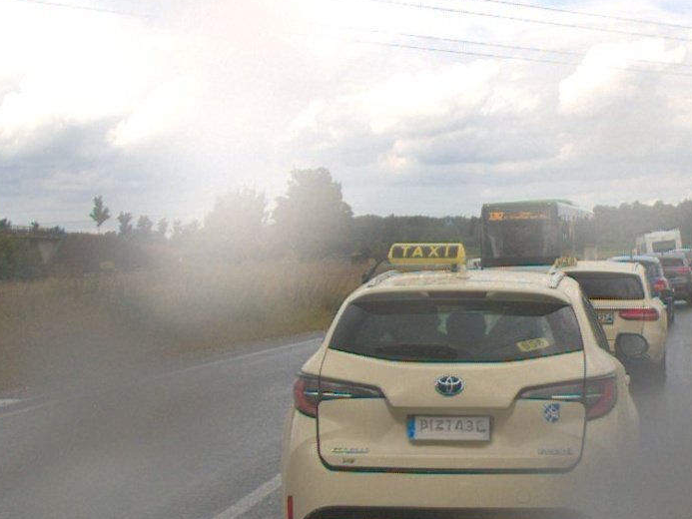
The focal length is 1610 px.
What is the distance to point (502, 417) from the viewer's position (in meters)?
7.17

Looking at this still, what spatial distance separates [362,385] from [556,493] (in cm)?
97

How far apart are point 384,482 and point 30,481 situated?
16.4ft

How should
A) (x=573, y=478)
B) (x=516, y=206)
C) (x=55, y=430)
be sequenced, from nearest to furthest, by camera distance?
(x=573, y=478), (x=55, y=430), (x=516, y=206)

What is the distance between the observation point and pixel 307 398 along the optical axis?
293 inches

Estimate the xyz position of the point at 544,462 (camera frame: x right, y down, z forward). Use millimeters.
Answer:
(872, 854, 7049)

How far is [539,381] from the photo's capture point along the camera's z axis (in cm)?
713

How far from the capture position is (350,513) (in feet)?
24.0

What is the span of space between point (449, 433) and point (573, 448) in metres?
0.55

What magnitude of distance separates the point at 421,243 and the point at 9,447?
6.07 m

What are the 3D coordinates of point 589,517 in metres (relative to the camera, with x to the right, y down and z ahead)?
(1.08, 1.09, 7.09)

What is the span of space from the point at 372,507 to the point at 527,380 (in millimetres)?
861

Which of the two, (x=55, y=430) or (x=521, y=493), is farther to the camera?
(x=55, y=430)

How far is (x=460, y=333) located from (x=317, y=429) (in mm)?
1004

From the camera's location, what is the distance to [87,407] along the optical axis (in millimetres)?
17122

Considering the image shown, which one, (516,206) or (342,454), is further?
(516,206)

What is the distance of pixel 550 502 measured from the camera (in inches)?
277

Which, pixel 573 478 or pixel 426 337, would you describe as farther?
pixel 426 337

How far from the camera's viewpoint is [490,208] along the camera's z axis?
51.0 m

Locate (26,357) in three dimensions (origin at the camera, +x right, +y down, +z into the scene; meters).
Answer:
(-4.80, 1.42, 25.28)

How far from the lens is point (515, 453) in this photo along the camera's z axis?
706cm

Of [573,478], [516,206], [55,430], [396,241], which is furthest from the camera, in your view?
[516,206]

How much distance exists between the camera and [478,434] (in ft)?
23.6
